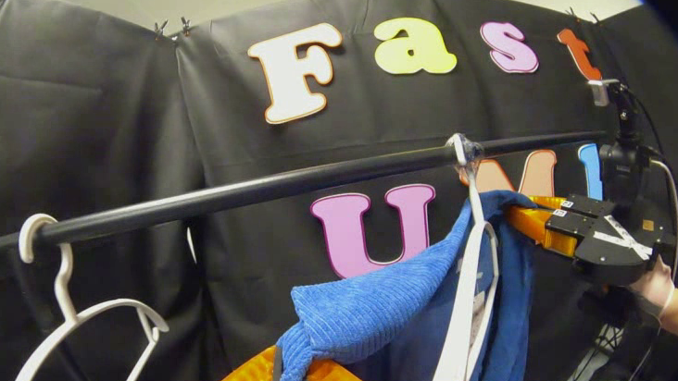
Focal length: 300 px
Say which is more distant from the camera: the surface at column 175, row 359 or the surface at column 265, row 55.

the surface at column 265, row 55

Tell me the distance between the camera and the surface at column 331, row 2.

73.0 centimeters

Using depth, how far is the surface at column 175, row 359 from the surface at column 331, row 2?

118.9 centimeters

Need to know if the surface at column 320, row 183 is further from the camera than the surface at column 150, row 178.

nope

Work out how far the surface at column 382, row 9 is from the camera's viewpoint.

72.8 centimeters

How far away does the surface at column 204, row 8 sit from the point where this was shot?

77.2 centimeters

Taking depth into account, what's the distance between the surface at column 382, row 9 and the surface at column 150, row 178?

84.2 centimeters

